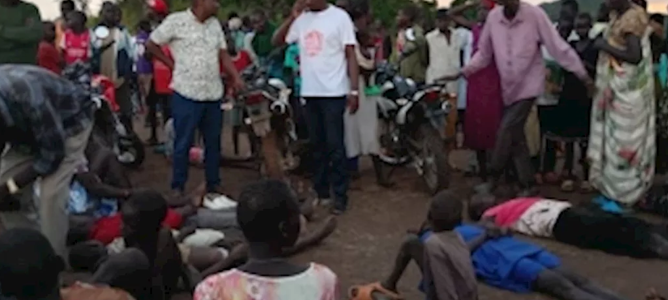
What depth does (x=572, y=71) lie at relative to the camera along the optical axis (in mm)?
7011

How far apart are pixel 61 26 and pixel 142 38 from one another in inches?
55.2

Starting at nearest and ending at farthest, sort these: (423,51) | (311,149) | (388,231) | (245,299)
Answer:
(245,299) → (388,231) → (311,149) → (423,51)

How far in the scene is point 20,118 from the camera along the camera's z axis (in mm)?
4599

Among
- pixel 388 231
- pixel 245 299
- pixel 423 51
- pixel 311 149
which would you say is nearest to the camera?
pixel 245 299

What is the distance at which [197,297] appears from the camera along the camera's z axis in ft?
8.66

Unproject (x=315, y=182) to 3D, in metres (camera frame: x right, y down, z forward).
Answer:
(-0.15, 0.26, 7.34)

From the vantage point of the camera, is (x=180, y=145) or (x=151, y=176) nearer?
(x=180, y=145)

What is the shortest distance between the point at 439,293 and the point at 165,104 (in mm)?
6775

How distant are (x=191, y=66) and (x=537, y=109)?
120 inches

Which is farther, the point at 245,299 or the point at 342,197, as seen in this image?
the point at 342,197

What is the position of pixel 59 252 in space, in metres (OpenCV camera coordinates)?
(-1.48, 0.55, 5.10)

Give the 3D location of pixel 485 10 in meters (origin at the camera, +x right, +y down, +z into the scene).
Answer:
(1.37, -1.27, 8.55)

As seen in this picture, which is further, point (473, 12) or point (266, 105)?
point (473, 12)

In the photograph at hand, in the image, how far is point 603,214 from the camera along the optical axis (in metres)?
6.02

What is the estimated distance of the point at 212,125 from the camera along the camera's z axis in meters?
7.06

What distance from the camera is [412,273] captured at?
5544mm

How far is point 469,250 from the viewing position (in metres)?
4.98

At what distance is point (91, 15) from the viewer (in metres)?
23.2

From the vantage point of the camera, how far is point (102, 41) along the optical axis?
32.7ft

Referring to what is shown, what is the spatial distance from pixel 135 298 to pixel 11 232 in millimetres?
1437

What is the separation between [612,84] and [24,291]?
5.13m

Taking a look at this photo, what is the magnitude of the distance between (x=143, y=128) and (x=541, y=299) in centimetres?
864
